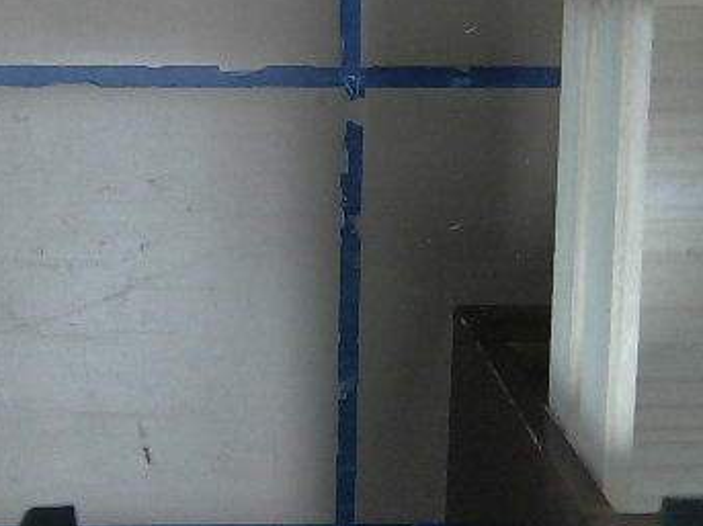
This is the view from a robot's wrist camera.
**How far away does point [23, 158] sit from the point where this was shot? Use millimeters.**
444

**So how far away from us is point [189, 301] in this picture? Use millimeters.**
470

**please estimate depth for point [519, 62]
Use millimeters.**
451

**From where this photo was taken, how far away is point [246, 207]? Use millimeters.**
459

